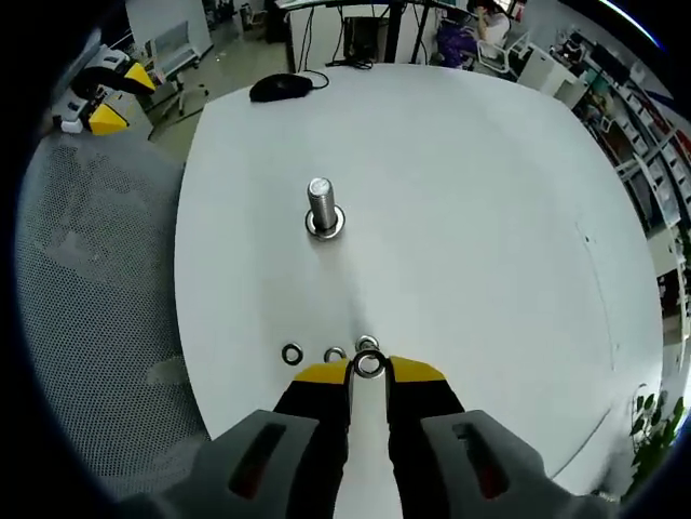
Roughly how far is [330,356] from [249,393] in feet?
0.286

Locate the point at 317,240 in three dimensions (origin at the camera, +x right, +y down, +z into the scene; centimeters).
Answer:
(-3.9, -1.8, 21.6)

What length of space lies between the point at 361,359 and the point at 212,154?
330mm

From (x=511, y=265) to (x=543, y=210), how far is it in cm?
12.9

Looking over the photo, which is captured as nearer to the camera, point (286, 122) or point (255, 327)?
point (255, 327)

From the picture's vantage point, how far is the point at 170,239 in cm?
22.2

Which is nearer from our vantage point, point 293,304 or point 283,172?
point 293,304

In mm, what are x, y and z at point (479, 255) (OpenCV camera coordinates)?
(128, -4, 218)

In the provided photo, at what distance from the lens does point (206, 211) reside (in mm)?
225

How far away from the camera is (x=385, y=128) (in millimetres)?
275

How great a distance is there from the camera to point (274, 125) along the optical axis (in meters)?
0.274

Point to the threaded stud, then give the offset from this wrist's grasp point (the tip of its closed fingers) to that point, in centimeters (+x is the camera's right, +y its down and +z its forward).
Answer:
(321, 203), offset (-3.9, -9.7, 3.9)

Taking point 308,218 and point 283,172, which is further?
point 283,172

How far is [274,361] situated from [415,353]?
0.124m

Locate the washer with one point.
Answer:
[369,364]

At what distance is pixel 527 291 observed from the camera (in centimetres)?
20.7

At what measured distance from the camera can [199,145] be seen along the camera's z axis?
0.872 feet

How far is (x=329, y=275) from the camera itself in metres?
0.206

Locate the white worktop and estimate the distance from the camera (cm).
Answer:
(486, 216), 23.4 cm

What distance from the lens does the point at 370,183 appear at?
24.1 centimetres
